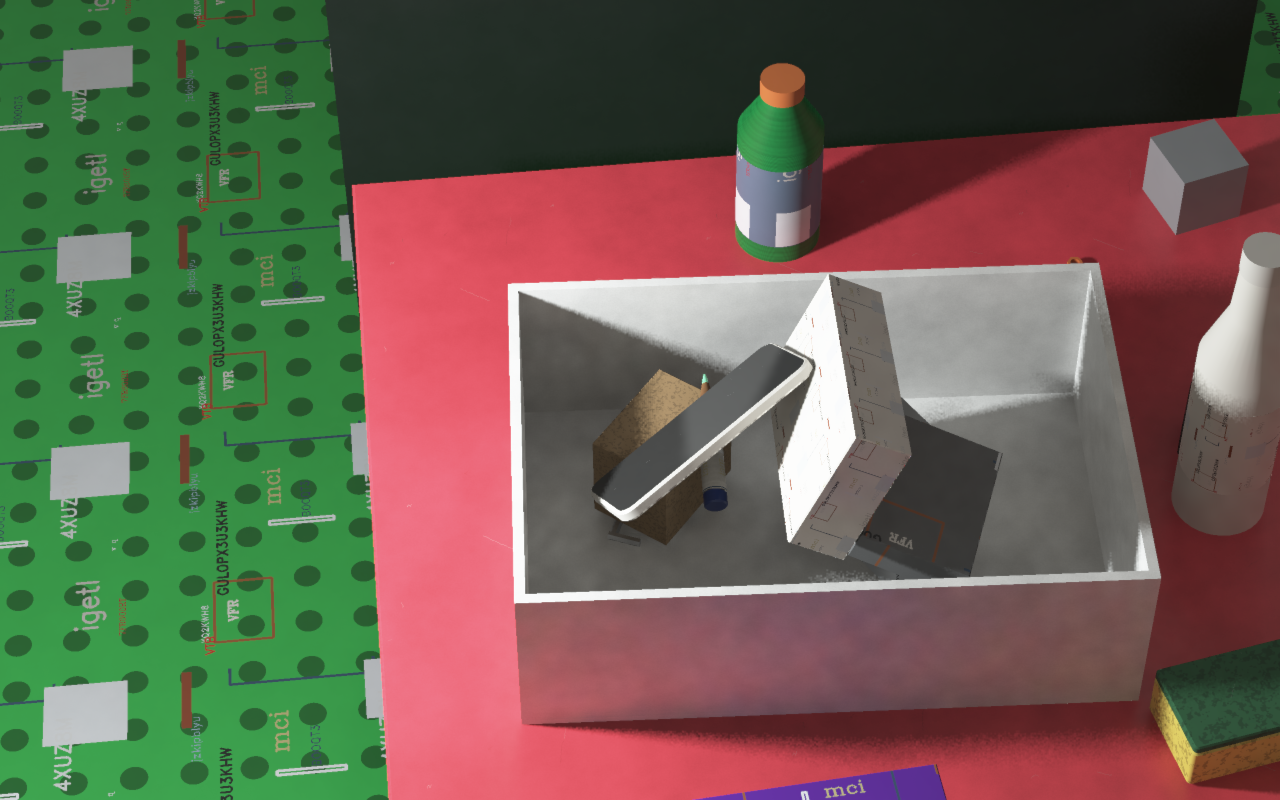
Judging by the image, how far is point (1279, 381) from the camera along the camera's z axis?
6.252ft

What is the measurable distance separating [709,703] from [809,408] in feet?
0.627

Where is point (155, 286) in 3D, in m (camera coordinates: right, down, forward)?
(-0.479, -0.112, 3.079)

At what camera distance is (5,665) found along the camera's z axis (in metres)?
2.767

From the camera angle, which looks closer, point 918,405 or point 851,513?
point 851,513

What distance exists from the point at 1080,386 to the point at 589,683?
406mm

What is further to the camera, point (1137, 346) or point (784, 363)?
point (1137, 346)

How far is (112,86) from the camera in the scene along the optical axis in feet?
10.743

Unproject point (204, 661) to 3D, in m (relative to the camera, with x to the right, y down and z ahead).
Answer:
(-0.387, 0.232, 2.768)

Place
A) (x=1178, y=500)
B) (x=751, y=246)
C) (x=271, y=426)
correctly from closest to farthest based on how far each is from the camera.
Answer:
(x=1178, y=500), (x=751, y=246), (x=271, y=426)

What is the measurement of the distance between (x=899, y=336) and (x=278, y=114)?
1.348m

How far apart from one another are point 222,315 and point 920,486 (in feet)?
4.279

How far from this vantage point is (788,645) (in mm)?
1863

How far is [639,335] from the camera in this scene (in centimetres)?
202.7

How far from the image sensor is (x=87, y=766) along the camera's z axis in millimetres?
2693

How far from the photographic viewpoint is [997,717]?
1.911 meters

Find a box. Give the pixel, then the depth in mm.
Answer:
[839,420], 1830 mm

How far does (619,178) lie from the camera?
2231 mm
